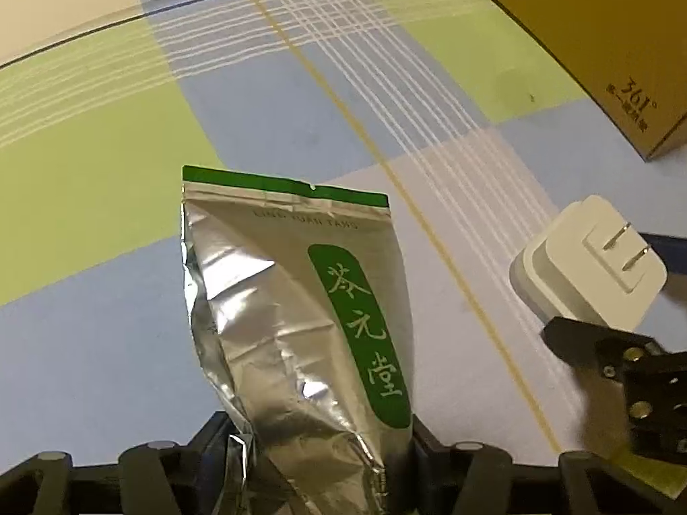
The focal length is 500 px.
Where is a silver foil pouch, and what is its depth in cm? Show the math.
Location: (296, 286)
Endpoints: (202, 367), (412, 356)
Span in pixels = √((412 − 202)² + (367 − 356)²) = 210 px
Real span ≈ 5.8 cm
Distance from the camera = focal length × real span ÷ span in pixels = 500 × 5.8 ÷ 210 = 13.8 cm
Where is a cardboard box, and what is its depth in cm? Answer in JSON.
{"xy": [667, 21], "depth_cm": 19.3}
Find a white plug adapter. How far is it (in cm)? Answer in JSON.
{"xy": [589, 268], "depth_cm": 19.0}
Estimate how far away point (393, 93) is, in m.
0.26
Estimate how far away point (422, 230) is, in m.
0.22
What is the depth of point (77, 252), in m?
0.20
